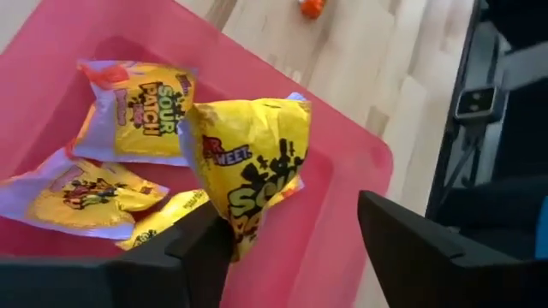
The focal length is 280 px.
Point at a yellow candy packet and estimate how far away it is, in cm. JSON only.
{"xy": [143, 91], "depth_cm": 19.1}
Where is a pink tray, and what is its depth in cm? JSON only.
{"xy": [300, 270], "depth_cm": 25.5}
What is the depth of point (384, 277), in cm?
8.6
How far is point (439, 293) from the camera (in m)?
0.062
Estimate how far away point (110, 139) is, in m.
0.185
